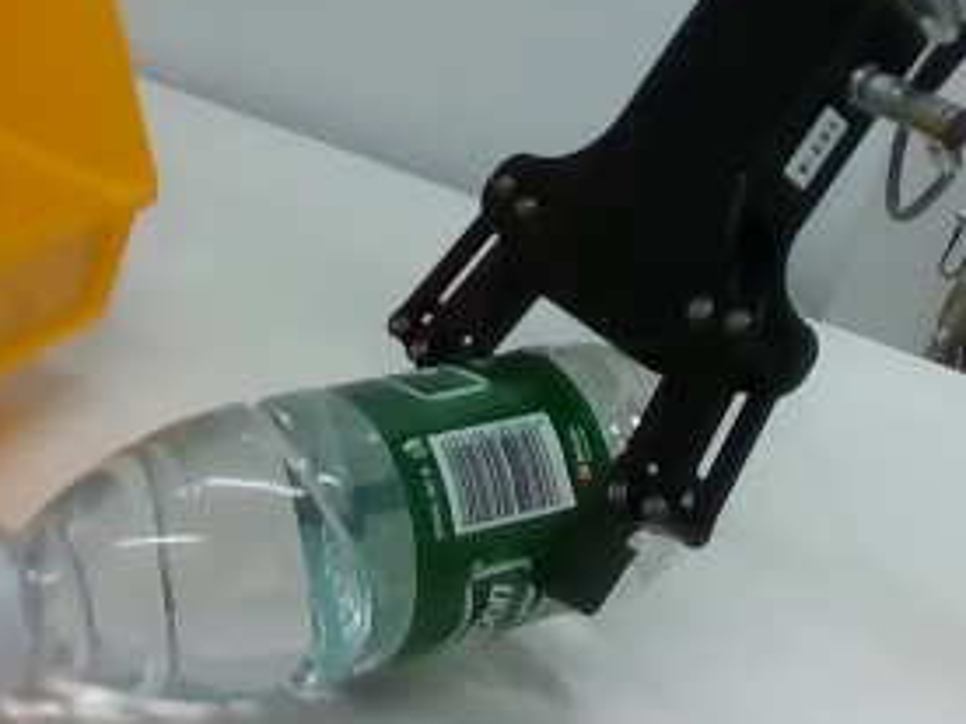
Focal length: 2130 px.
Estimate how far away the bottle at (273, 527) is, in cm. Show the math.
Physical size ≈ 5.6 cm
Edge pixels: (248, 406), (307, 686)
Apparent size = √((307 − 248)² + (686 − 406)²) = 286 px
Distance = focal length × physical size ÷ apparent size = 2130 × 5.6 ÷ 286 = 41.7 cm
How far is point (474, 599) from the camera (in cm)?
43.9
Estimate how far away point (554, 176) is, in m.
0.475
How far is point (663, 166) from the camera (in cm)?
46.1
